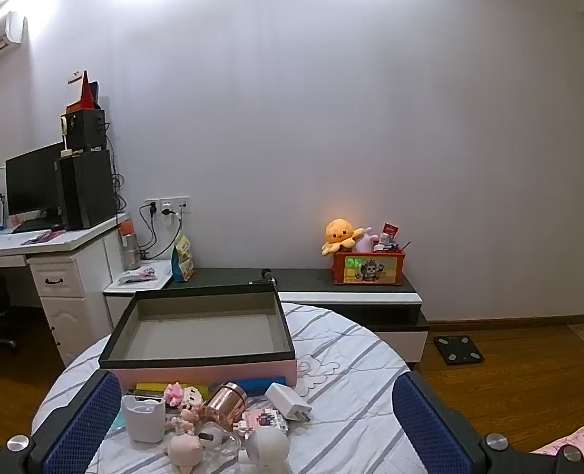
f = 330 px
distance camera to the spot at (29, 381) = 1.19 metres.
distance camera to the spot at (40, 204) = 1.46 metres.
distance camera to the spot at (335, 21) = 1.41 metres.
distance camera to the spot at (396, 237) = 1.69 metres.
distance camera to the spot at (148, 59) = 1.44 metres.
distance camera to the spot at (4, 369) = 1.23 metres.
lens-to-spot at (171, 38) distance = 1.42 metres.
